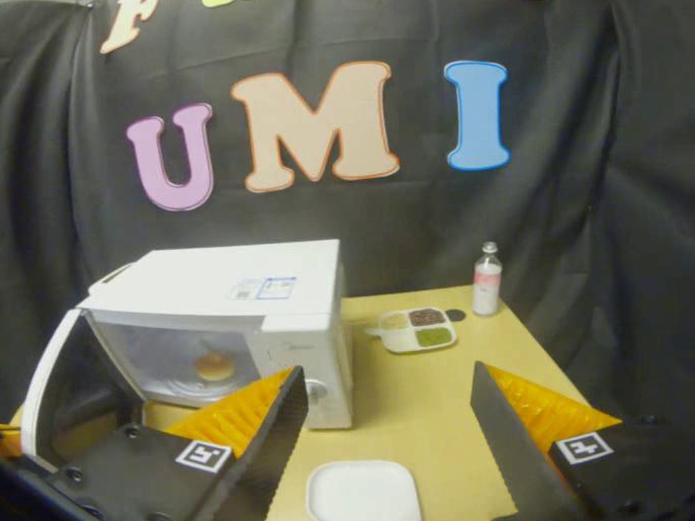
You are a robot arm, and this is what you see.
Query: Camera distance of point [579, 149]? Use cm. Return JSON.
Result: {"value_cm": 62.9}
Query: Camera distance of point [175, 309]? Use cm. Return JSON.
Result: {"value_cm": 37.8}
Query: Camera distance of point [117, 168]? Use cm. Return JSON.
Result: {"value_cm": 64.8}
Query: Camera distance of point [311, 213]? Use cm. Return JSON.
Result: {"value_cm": 75.1}
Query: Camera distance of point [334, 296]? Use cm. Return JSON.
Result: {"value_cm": 41.1}
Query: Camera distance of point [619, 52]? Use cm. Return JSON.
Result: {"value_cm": 44.6}
